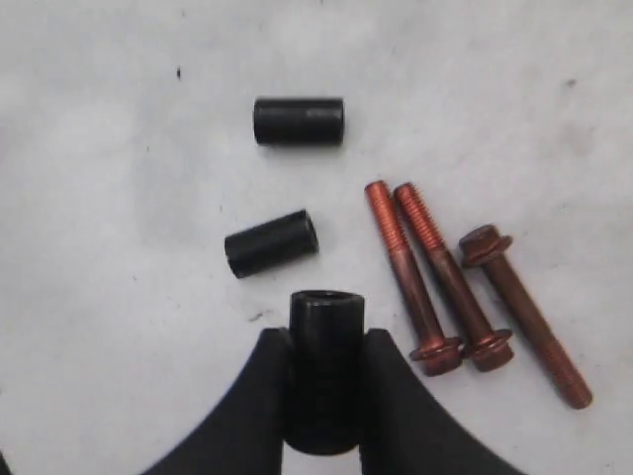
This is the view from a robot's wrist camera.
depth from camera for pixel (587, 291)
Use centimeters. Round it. 19 centimeters
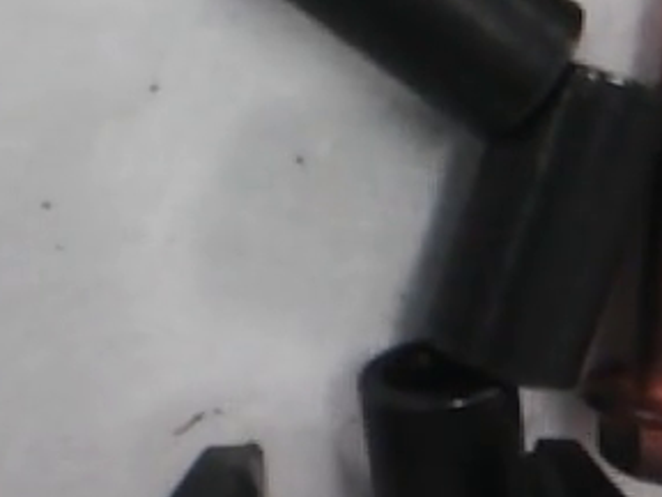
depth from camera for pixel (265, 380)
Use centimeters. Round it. 13 centimeters
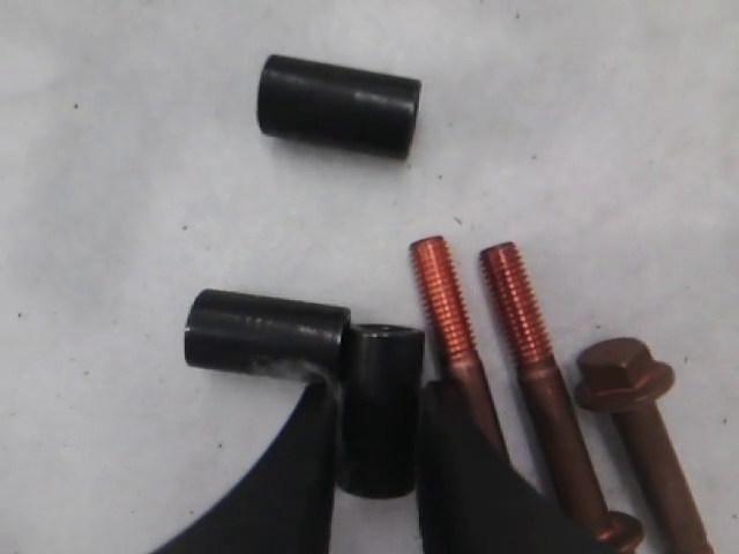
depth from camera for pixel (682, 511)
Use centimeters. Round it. 12 centimeters
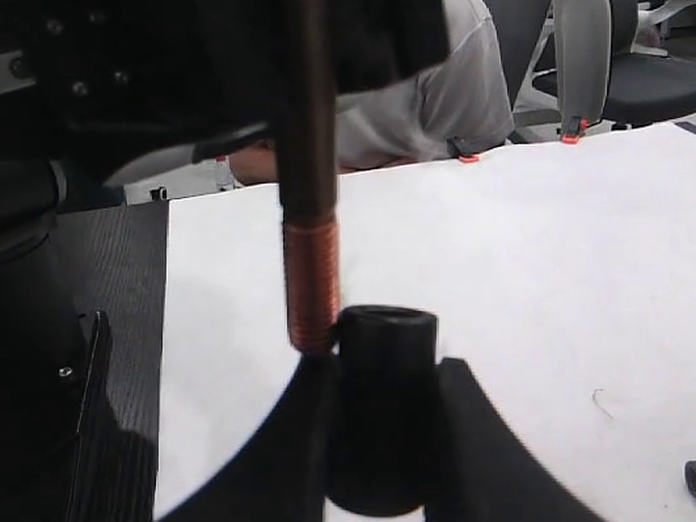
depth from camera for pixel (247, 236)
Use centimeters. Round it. 60 centimeters
